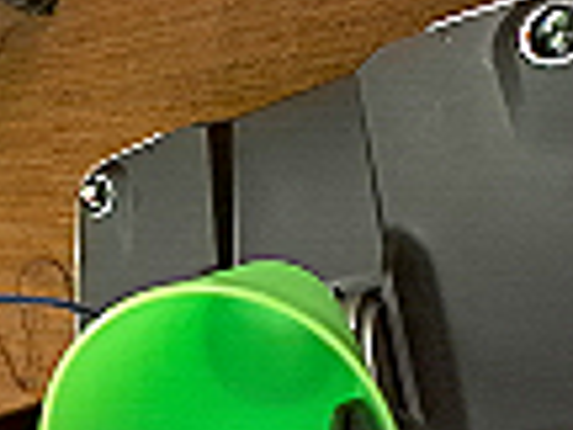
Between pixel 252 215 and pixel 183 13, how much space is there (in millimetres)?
491

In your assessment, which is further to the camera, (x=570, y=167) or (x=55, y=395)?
(x=570, y=167)

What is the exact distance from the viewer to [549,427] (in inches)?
13.91

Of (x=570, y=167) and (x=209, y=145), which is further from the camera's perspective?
(x=209, y=145)

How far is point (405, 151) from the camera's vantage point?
439mm

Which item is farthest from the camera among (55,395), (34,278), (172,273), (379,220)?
(34,278)

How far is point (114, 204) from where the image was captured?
2.054ft

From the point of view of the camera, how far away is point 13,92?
3.253 feet

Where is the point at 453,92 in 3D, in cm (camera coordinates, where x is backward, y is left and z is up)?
(-42.8, -15.0, 11.0)

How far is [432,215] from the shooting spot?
0.416 meters

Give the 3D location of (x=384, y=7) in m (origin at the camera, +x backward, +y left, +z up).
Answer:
(-0.714, -0.147, 0.311)

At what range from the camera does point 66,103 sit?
37.84 inches

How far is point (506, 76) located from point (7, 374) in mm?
1059

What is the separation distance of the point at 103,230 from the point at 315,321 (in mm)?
568

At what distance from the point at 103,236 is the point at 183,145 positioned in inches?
6.42

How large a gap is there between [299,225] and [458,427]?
24.9cm

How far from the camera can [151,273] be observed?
57.9 cm

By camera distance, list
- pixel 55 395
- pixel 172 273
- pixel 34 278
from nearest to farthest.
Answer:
1. pixel 55 395
2. pixel 172 273
3. pixel 34 278

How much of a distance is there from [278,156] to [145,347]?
43.2 cm

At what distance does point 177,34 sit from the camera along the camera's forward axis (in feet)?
2.831

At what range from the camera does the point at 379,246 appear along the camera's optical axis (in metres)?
0.460

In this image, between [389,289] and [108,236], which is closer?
[389,289]

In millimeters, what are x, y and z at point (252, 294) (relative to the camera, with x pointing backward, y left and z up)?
(-121, 9, -20)
